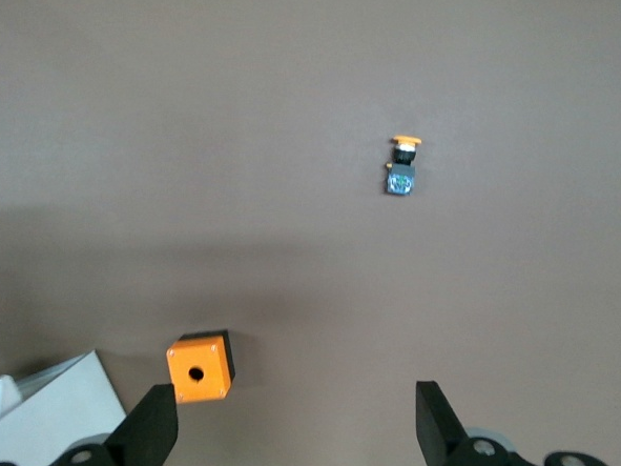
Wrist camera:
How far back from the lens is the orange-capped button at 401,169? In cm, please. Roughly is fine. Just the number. 55
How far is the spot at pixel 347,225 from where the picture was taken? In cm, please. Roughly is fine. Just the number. 59
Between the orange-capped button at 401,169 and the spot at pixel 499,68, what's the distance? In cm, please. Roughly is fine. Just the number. 19
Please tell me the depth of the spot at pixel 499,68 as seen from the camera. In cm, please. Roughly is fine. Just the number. 55
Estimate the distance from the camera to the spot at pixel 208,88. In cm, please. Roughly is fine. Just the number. 58
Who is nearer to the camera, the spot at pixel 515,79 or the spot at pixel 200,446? spot at pixel 515,79
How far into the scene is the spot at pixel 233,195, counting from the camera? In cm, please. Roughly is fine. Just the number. 59
